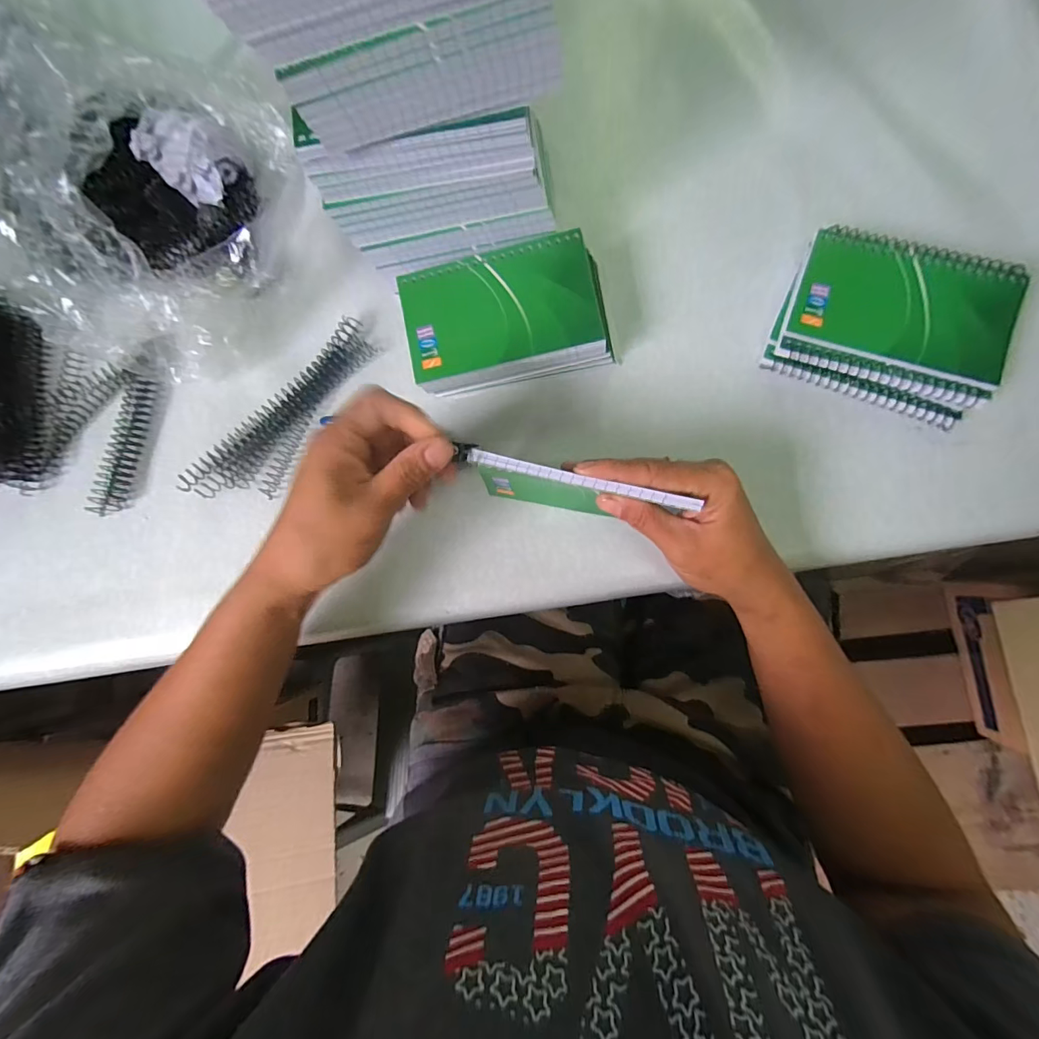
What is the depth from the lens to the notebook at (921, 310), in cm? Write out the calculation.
Opposite edges: (802, 270), (1015, 330)
Real span across the view ≈ 14.3 cm
Span in pixels = √((1015 - 802)² + (330 - 270)²) = 221 px
Focal length ≈ 470 px
Depth = focal length × real span / span in pixels = 470 × 14.3 / 221 = 30.4 cm
